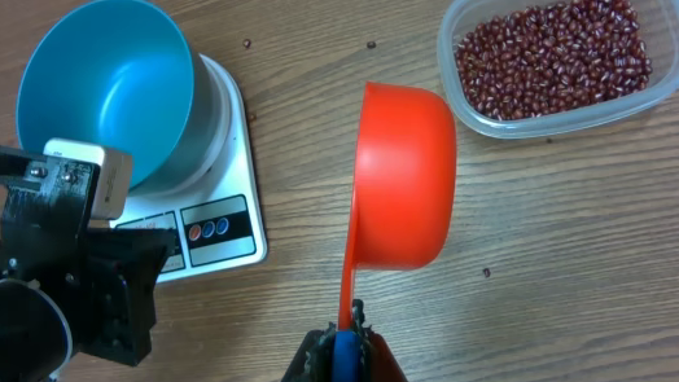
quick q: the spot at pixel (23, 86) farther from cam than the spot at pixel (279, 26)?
No
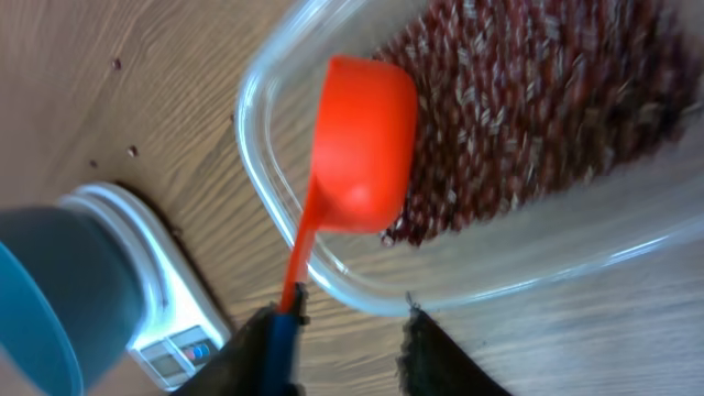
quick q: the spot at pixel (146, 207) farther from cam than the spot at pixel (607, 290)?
Yes
